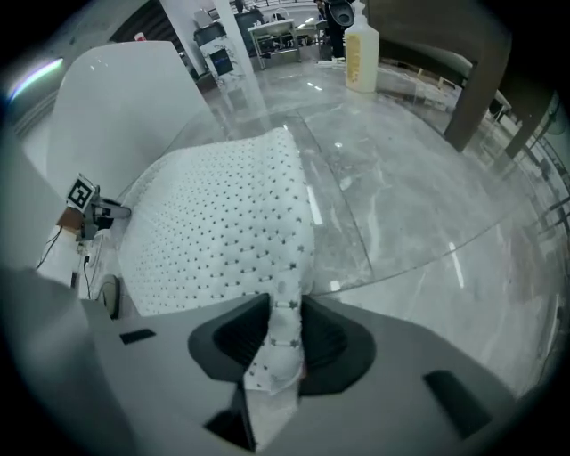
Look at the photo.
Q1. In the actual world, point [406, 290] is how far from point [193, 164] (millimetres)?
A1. ~377 mm

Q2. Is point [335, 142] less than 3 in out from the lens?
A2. No

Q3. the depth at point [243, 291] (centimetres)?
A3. Looks like 11.9 cm.

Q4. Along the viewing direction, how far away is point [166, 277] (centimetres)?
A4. Roughly 13.6 cm from the viewpoint.

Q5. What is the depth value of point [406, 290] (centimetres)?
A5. 9.4 cm.

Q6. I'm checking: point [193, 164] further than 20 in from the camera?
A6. No

